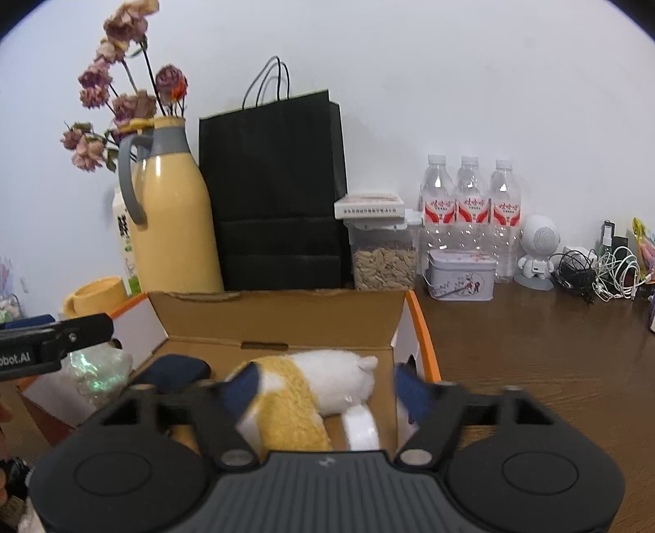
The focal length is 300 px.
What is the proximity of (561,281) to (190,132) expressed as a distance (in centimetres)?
82.2

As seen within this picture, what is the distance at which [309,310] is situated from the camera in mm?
321

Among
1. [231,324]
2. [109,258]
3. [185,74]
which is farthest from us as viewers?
[109,258]

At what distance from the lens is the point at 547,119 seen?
39.7 centimetres

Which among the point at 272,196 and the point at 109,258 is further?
the point at 109,258

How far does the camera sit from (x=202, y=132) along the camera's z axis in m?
0.455

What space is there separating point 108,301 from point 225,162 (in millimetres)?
298

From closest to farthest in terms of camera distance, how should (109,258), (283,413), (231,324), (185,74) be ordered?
(283,413)
(231,324)
(185,74)
(109,258)

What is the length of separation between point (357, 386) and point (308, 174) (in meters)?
0.334

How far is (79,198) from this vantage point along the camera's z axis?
68.2 centimetres

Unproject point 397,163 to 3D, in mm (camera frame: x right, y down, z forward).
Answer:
(126, -241, 508)

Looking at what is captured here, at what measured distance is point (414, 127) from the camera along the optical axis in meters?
0.475

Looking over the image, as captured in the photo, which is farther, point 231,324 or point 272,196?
point 272,196

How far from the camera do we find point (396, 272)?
0.449 metres

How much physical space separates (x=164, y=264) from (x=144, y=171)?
0.453 ft

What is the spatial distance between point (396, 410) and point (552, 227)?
446mm

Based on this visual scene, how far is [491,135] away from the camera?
444 mm

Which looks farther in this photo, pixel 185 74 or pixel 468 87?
pixel 185 74

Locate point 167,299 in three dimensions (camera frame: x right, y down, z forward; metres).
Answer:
(-0.201, 0.005, 0.345)

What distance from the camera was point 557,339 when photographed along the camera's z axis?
0.305m

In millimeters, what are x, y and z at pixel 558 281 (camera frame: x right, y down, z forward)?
(440, -27, 461)

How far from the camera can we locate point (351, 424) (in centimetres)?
21.5

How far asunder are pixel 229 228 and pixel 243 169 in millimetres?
105
